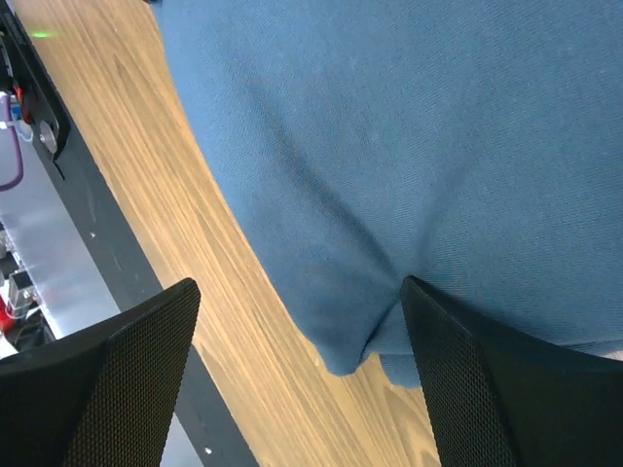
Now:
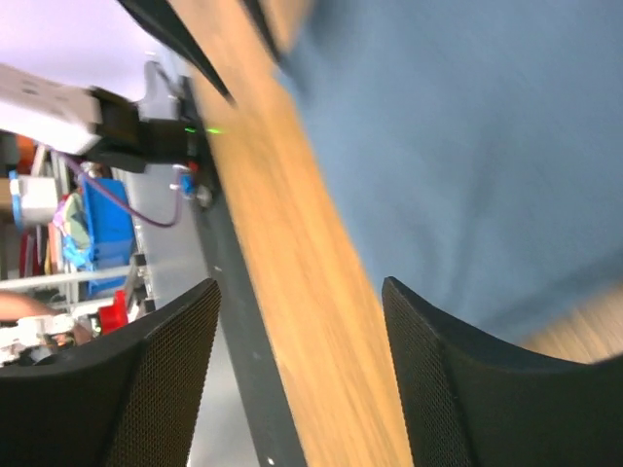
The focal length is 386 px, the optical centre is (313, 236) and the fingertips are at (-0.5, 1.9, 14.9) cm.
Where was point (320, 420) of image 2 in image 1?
[262, 412]
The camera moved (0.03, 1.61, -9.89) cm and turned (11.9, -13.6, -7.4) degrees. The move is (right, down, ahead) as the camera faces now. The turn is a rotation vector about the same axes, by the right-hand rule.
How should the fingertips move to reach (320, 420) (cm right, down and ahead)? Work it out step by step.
Same point in image 1: (262, 412)
Lens distortion: small
Corrected for the turn = (262, 412) rotated by (-11.9, 13.6, 7.4) degrees = (323, 515)
Parallax in y = 515 - 420 = 95 px
Pixels from centre = 515 - 236 = 279 px
Depth = (focal length × move down - pixels from centre × move ahead) / parallax = (386 × 1.61 - 279 × (-9.89)) / 95 = (621.46 - (-2759.31)) / 95 = 3380.77 / 95 = 35.6 cm
Right of the camera ≈ 0.7 cm
Down from the camera ≈ 17.2 cm
Offset = (right, down, depth) - fingertips = (0.7, 17.2, 35.6) - (-0.5, 1.9, 14.9) = (1.2, 15.3, 20.7) cm
Between the fingers? no
